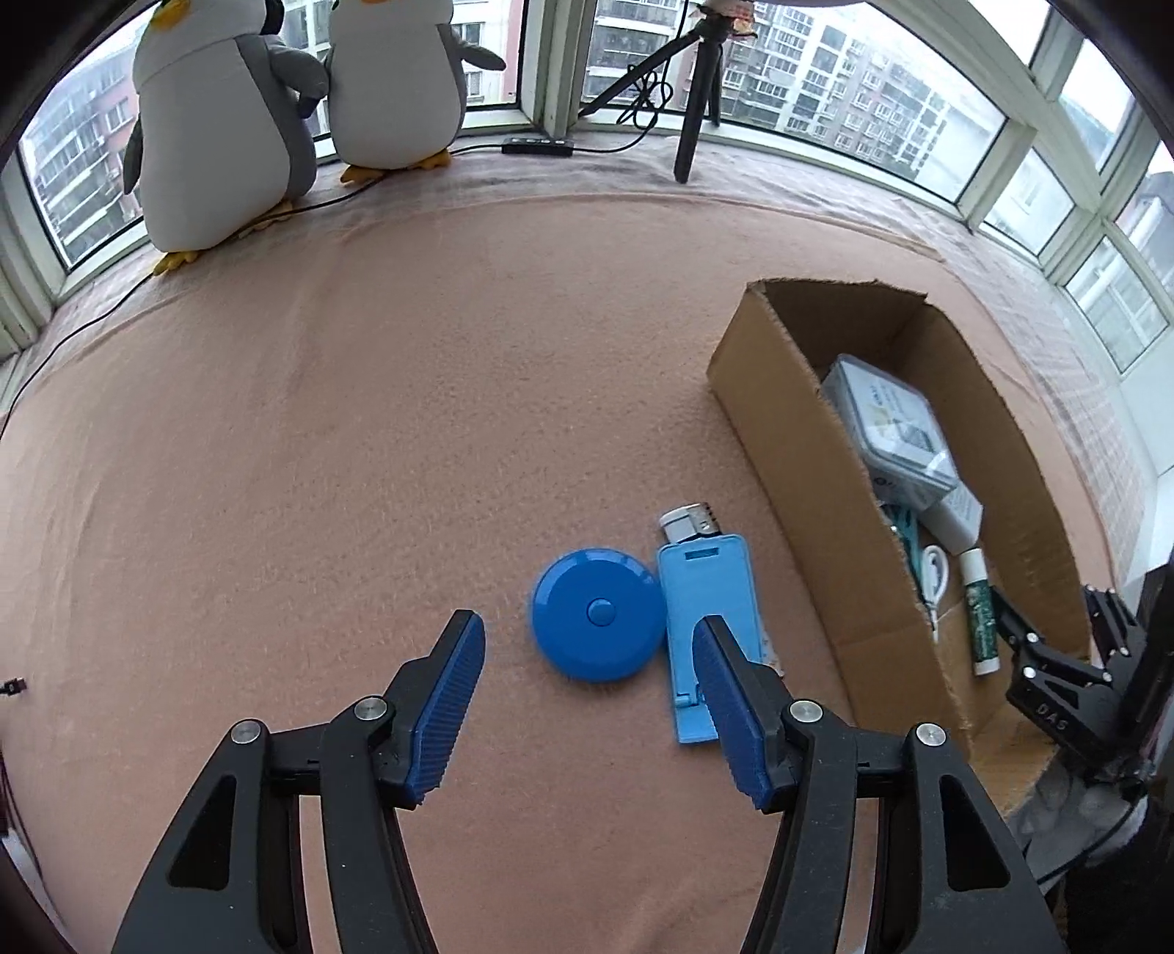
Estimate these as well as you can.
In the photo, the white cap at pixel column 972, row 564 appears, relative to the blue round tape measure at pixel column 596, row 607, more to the right.
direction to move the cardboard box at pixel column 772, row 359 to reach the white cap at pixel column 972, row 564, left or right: right
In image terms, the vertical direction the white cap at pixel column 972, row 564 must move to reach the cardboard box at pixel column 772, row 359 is up.
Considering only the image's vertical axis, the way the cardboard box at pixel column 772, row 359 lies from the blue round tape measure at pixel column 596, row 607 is up.
